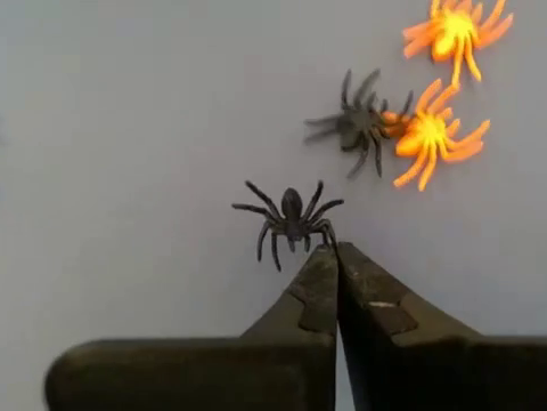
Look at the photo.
pixel [238, 58] depth ... 0.127 m
camera range to pixel [343, 308] ... 0.086 m
nearest to cam (pixel [366, 285]|pixel [418, 102]) ... pixel [366, 285]
distance camera to pixel [217, 357] ... 0.035 m
pixel [62, 169] camera range ... 0.133 m
pixel [459, 95] depth (from camera) ... 0.115 m
real distance pixel [343, 308] to pixel [217, 357] ... 0.057 m
